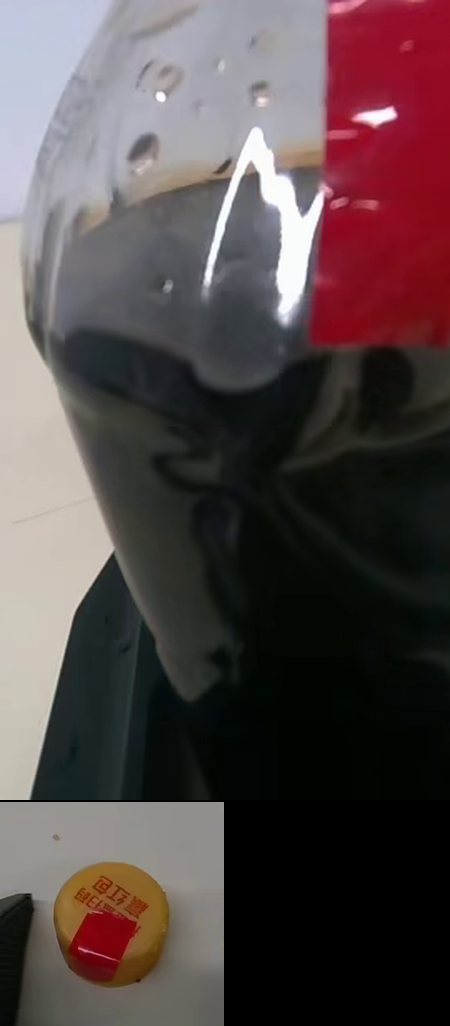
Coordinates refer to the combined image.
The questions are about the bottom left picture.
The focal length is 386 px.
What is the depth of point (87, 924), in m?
0.090
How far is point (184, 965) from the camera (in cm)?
9.8
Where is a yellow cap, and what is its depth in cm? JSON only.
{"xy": [112, 923], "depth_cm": 8.9}
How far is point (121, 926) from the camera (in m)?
0.089
